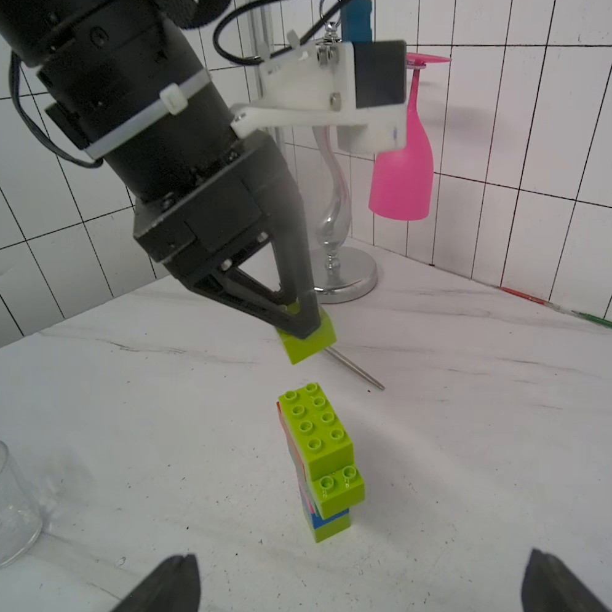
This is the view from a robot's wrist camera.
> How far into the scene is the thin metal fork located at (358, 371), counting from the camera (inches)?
Roughly 19.5in.
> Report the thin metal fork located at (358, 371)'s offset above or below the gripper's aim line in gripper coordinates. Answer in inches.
6.4in down.
